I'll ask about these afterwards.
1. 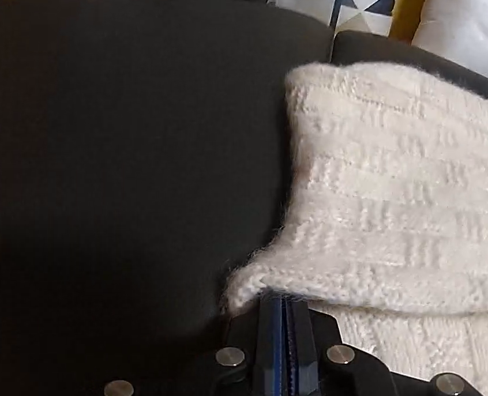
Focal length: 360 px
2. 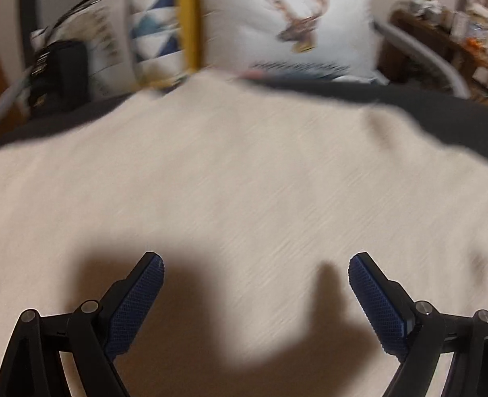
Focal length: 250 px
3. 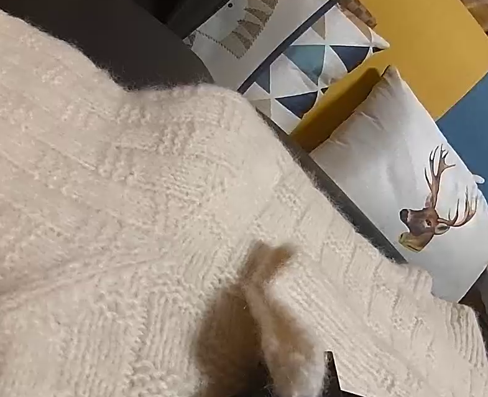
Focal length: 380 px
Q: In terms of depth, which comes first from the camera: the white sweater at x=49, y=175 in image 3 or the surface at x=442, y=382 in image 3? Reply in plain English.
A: The closer one is the white sweater at x=49, y=175 in image 3.
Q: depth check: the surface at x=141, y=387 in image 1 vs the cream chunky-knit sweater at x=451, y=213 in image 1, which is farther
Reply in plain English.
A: The more distant is the cream chunky-knit sweater at x=451, y=213 in image 1.
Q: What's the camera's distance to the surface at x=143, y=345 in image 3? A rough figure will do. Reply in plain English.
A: It's 10 centimetres away.
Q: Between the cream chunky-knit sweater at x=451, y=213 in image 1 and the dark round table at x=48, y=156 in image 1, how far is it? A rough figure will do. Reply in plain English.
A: approx 20 centimetres
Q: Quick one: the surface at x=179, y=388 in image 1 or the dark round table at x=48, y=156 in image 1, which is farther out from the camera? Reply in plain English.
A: The dark round table at x=48, y=156 in image 1 sits farther back.
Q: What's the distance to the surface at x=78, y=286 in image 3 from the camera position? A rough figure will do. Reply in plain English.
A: About 9 centimetres from the camera.
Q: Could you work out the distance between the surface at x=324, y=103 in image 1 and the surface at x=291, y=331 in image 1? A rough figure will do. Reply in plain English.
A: Just about 12 centimetres.
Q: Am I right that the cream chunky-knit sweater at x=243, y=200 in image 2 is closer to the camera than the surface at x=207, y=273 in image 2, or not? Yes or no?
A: No.
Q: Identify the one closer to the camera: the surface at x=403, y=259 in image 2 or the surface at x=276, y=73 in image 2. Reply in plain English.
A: Pretty sure it's the surface at x=403, y=259 in image 2.
